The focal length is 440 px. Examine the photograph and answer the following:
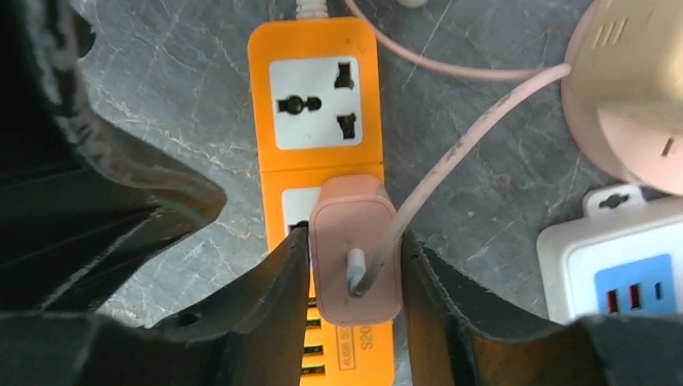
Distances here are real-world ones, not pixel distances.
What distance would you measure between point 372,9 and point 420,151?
2.60 inches

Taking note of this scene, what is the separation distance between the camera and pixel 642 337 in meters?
0.03

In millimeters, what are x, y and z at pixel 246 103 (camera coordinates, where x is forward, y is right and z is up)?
(200, -43, 40)

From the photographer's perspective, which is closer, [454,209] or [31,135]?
[31,135]

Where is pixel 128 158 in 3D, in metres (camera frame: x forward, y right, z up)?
(0.075, -0.035, 0.006)

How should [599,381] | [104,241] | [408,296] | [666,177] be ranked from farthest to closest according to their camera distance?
1. [666,177]
2. [408,296]
3. [104,241]
4. [599,381]

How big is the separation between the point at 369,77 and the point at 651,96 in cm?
9.2

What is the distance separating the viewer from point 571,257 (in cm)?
18.1

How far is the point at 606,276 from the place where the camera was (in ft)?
0.60

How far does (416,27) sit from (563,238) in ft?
0.37

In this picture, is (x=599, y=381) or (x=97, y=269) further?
(x=97, y=269)

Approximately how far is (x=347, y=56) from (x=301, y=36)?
19mm

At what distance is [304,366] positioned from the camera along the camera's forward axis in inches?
7.46

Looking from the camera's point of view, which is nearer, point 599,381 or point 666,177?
point 599,381

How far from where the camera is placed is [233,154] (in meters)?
0.20

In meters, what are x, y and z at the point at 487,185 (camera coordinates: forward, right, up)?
(0.206, 0.069, 0.003)

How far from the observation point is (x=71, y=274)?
0.09 meters

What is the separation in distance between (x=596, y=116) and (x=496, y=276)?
0.09m

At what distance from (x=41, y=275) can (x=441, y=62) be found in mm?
167

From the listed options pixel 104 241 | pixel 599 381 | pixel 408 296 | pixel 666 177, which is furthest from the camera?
pixel 666 177

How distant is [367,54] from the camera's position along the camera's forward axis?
0.17 metres

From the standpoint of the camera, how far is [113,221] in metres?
0.09

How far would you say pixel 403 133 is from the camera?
0.20m
